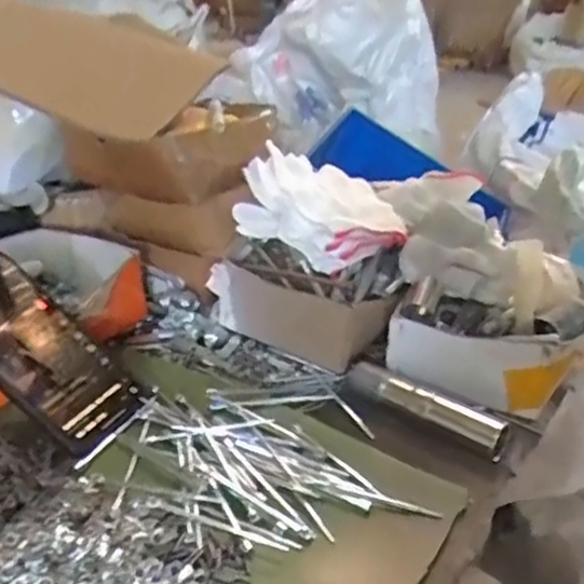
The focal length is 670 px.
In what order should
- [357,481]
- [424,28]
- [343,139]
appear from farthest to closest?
1. [424,28]
2. [343,139]
3. [357,481]

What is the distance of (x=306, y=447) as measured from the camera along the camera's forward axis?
0.453 m

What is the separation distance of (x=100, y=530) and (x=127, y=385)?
0.129 metres

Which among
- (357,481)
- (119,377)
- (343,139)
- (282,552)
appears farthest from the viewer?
(343,139)

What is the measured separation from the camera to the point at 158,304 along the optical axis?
2.022ft

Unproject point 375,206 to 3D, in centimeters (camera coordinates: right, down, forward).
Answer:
(7.2, -7.4, 57.5)

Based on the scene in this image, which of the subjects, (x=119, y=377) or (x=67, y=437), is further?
(x=119, y=377)

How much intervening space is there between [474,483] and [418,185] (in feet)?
0.901

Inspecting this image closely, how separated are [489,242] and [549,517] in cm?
51.8

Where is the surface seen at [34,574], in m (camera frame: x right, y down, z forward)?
(-0.136, 0.149, 0.356)

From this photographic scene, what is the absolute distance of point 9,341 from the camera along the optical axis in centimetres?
46.2

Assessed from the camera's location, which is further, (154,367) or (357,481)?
(154,367)

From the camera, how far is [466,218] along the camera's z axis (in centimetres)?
54.7

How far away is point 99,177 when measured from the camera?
0.613 metres

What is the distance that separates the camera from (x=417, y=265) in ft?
1.759

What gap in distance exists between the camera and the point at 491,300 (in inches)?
20.38

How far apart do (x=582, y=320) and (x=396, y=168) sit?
0.789 metres

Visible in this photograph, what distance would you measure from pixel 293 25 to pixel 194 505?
1.388 meters

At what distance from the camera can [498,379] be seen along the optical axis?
19.40 inches

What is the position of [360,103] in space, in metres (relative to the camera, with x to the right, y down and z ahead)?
(0.182, -0.505, 1.779)

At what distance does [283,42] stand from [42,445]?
1.359 m

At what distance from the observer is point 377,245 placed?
53.6 cm

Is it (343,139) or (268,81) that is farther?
(268,81)
